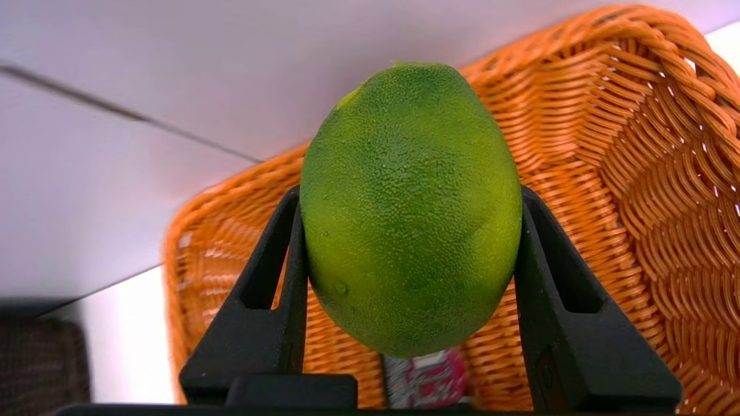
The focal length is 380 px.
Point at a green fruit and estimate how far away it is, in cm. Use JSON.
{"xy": [412, 192], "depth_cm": 8.2}
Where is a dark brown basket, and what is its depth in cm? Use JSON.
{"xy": [44, 379], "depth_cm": 34.3}
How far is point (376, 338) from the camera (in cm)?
9.9
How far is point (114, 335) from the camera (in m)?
0.383
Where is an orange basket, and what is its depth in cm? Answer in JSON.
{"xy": [617, 119], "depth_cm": 18.6}
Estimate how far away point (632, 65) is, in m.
0.167
